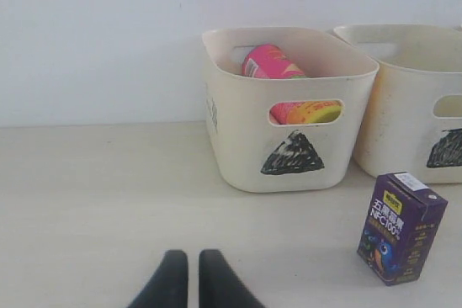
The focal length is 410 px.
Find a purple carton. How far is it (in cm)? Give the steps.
Position in the image: (400, 228)
Edge pixels: (379, 276), (416, 178)
Apparent size = sqrt((416 - 379)^2 + (276 - 178)^2) = 105 px
Actual size ≈ 9.4 cm
Depth = focal length * actual size / apparent size = 410 * 9.4 / 105 = 36.7 cm
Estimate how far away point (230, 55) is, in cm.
64.3
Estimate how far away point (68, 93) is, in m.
0.656
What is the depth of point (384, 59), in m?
0.672
